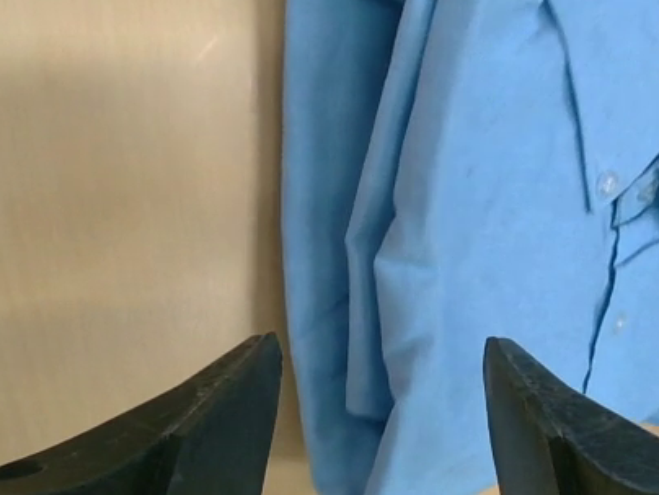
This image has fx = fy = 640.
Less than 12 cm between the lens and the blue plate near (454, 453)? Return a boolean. no blue plate in view
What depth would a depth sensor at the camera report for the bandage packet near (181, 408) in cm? not in frame
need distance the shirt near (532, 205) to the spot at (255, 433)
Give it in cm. ~14.5 cm
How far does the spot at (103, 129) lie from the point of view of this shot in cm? ~20.6 cm
